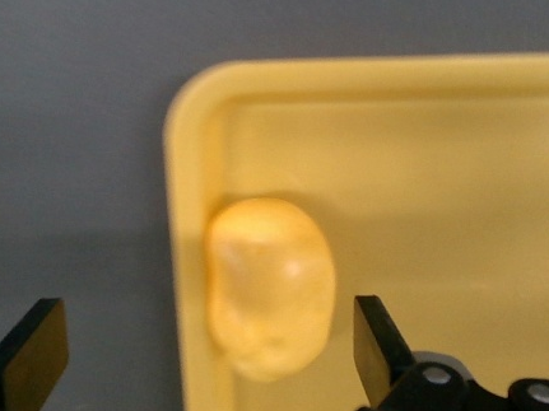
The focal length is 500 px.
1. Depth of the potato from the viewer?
8.9 inches
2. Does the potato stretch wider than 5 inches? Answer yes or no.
No
